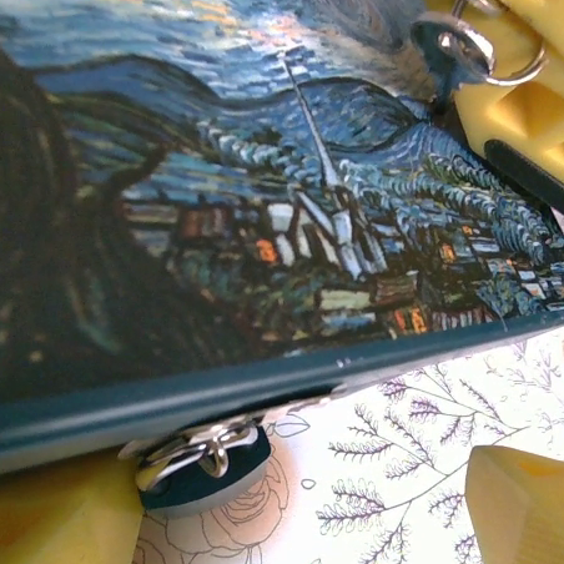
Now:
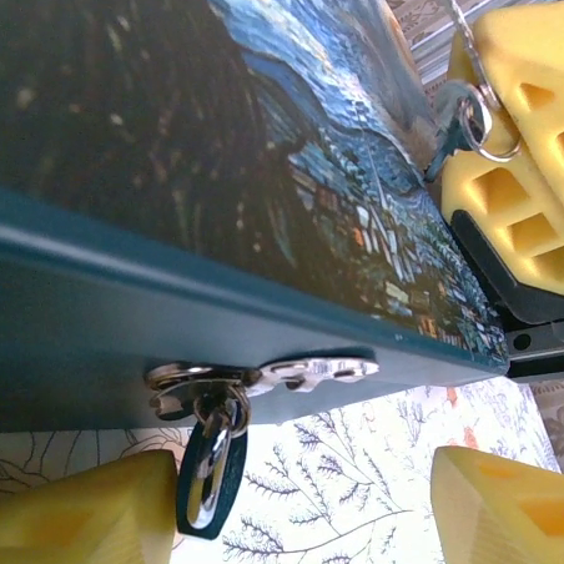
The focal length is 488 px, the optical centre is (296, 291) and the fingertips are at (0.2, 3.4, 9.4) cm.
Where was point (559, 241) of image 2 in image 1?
out of view
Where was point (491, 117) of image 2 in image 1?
[489, 37]
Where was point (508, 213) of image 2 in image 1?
[556, 130]
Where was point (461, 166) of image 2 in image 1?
[475, 93]
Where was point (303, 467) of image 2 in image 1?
[393, 419]
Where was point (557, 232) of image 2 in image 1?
out of view
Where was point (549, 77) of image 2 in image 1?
out of view
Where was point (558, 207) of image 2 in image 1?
out of view
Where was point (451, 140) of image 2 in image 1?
[448, 75]
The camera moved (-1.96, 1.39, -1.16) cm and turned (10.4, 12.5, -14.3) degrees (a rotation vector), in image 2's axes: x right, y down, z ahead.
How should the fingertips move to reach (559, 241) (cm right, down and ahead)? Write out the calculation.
Match in image 1: out of view, so can't triangulate
Depth by eye ≈ 10.7 cm
Right of the camera = (x - centre x) · depth / focal length = (559 - 296) · 10.7 / 488 = 5.8 cm
Down from the camera = (y - centre y) · depth / focal length = (241 - 291) · 10.7 / 488 = -1.1 cm
From the fingertips = (right, down, depth) - fingertips = (5.8, -1.1, 10.7) - (0.2, 3.4, 9.4) = (5.6, -4.5, 1.3) cm
Between the fingers? no
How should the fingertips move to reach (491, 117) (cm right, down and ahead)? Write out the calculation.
Match in image 1: (489, 37)
Lens distortion: small
Without the rotation = (489, 37) rotated by (-10.4, -12.5, 14.3) degrees = (405, 188)
Shift in x = 405 - 491 = -86 px
Pixels from centre = 405 - 296 = 109 px
Depth = (focal length · move right - pixels from centre · move ahead) / shift = (488 · (-1.96) - 109 · (-1.16)) / (-86) = (-956.48 - (-126.44)) / (-86) = -830.04 / (-86) = 9.7 cm
Right of the camera = (x - centre x) · depth / focal length = (491 - 296) · 9.7 / 488 = 3.9 cm
Down from the camera = (y - centre y) · depth / focal length = (117 - 291) · 9.7 / 488 = -3.5 cm
From the fingertips = (right, down, depth) - fingertips = (3.9, -3.5, 9.7) - (0.2, 3.4, 9.4) = (3.7, -6.9, 0.3) cm
Between the fingers? no
